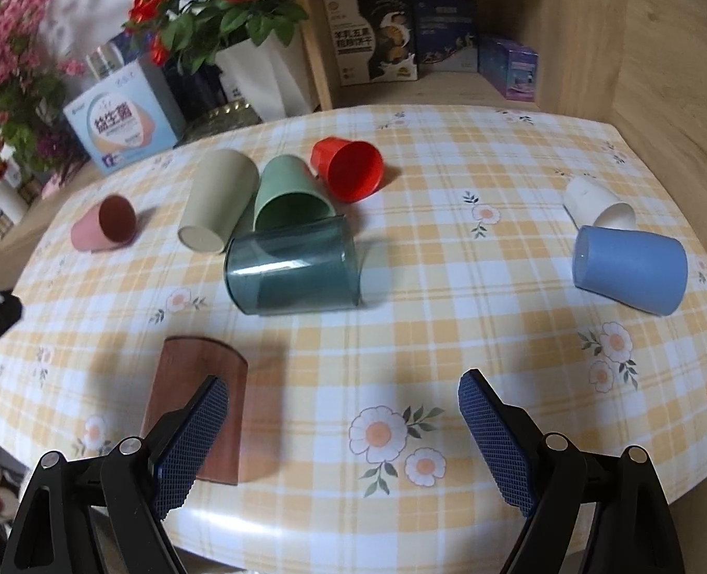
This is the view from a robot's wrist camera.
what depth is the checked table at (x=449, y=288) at 25.6 cm
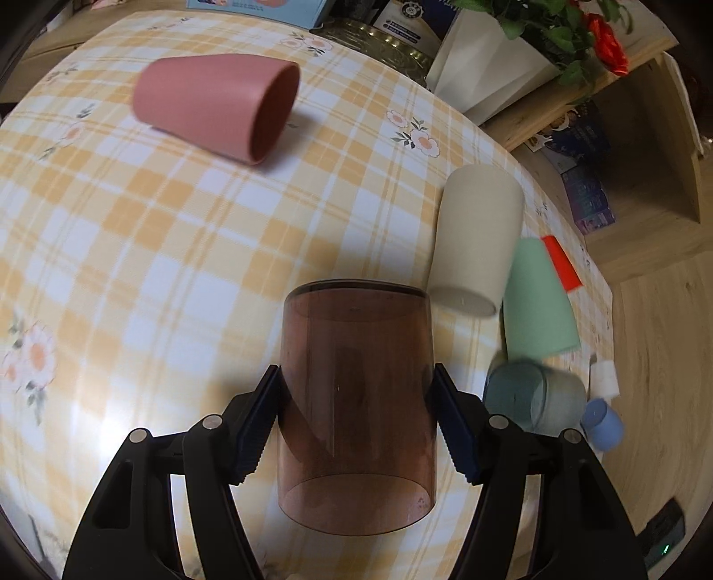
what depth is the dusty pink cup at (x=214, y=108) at 10.7 cm
